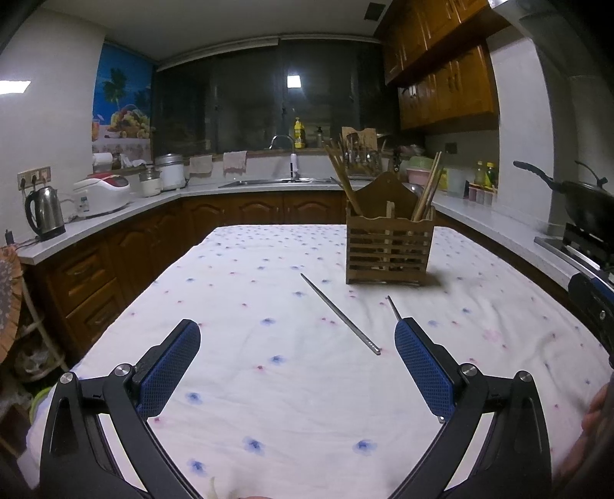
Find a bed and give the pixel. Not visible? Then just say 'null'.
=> null
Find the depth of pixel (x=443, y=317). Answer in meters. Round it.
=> 0.28 m.
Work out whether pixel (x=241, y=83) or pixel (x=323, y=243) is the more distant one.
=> Pixel (x=241, y=83).
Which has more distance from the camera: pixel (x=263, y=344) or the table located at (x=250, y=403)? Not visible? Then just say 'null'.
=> Pixel (x=263, y=344).
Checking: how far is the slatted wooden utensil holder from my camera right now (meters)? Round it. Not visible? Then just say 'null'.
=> 0.36 m.
